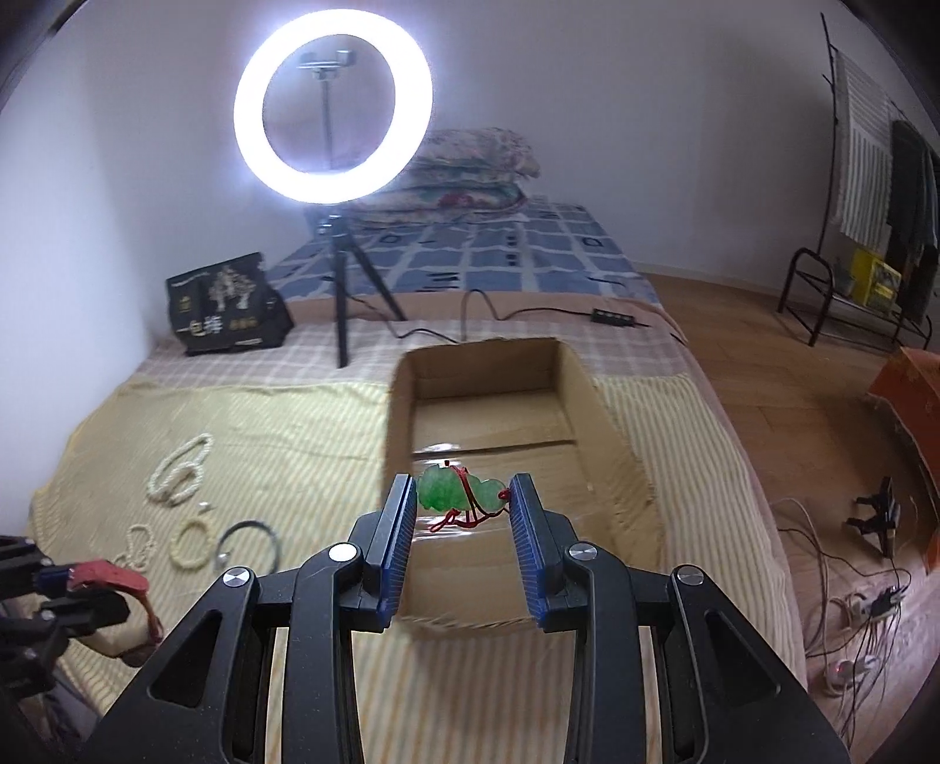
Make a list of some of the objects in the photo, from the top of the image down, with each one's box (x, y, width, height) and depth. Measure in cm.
1. folded floral blanket: [347, 128, 193, 97], 98.4 cm
2. black plastic bag: [166, 253, 128, 102], 48.1 cm
3. black power strip: [590, 309, 58, 18], 50.5 cm
4. cardboard box: [384, 338, 279, 291], 36.6 cm
5. white pearl necklace: [147, 433, 67, 74], 29.2 cm

